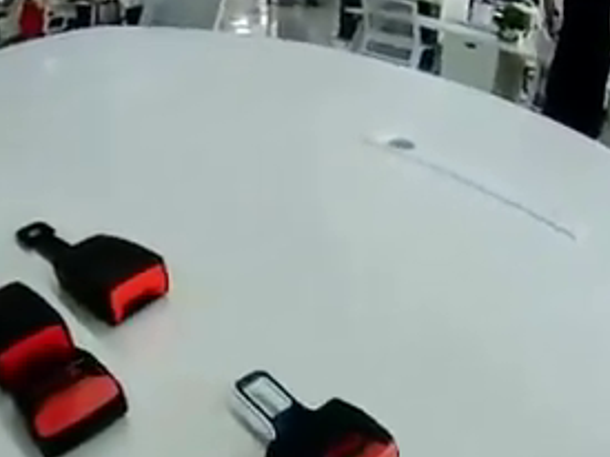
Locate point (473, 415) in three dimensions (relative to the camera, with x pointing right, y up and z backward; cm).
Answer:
(10.7, -10.3, -25.7)

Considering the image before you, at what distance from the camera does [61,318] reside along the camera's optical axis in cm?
23.0

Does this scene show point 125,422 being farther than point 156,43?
No

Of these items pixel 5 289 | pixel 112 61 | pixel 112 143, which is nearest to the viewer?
pixel 5 289

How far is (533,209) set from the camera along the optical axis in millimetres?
580

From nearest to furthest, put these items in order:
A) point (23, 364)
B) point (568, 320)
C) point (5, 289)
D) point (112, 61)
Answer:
point (23, 364)
point (5, 289)
point (568, 320)
point (112, 61)

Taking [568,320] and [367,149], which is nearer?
[568,320]

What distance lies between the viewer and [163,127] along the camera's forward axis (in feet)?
1.980

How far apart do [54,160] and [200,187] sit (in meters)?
0.191

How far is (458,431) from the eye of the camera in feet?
0.800

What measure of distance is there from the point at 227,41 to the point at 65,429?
1.244 meters

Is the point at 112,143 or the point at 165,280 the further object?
the point at 112,143

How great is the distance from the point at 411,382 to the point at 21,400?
0.725 ft

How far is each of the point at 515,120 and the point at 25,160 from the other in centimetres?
100.7

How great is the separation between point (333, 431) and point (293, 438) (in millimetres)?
20

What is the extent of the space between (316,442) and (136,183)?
344 millimetres

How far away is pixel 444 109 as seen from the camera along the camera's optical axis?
0.925 metres

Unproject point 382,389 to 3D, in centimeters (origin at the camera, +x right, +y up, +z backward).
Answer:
(4.8, -9.0, -26.3)

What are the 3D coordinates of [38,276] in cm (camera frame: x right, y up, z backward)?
(-19.4, -2.9, -30.6)

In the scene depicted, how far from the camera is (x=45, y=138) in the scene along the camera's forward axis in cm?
55.4

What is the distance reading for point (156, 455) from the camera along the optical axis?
19.7cm

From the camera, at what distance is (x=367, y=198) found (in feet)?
1.623

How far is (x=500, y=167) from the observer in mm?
704
